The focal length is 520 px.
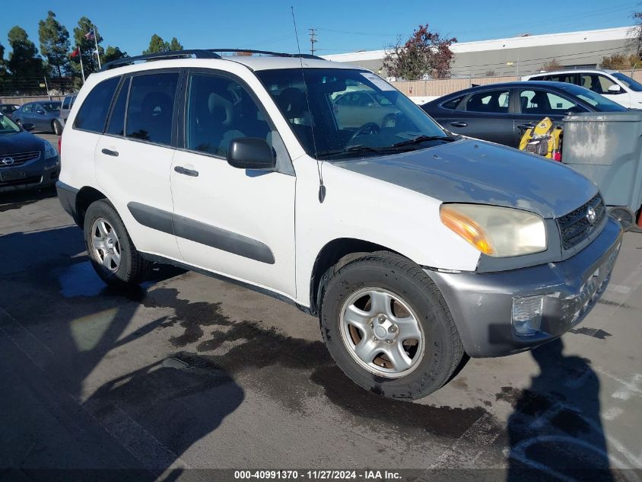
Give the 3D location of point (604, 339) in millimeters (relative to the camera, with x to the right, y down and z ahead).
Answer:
(1968, 681, 3639)

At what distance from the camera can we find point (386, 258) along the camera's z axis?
2849mm

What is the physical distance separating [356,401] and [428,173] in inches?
54.0

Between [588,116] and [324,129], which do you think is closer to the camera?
[324,129]

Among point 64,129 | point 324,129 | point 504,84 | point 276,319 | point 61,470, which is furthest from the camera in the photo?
point 504,84

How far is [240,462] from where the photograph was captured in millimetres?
2537

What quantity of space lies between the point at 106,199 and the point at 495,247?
137 inches

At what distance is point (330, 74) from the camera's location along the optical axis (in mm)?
3996

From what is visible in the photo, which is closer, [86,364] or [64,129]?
[86,364]

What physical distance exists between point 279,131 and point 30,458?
87.9 inches

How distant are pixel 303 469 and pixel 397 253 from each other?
3.90 feet

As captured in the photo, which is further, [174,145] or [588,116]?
[588,116]

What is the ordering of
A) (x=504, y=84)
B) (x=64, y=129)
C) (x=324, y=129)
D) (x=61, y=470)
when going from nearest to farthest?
(x=61, y=470)
(x=324, y=129)
(x=64, y=129)
(x=504, y=84)

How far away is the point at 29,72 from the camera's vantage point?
167 feet

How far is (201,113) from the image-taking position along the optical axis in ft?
12.5

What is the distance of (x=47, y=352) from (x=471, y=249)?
2.95 metres

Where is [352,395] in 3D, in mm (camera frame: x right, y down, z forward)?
(186, 907, 3078)

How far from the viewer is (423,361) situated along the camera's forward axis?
2.83 meters

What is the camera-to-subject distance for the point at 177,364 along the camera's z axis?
11.4ft

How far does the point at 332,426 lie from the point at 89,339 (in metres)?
2.07

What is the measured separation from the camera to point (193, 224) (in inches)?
149

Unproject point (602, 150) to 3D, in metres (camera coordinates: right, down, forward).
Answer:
(3.13, -1.01, 5.83)

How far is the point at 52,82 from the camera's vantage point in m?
52.7
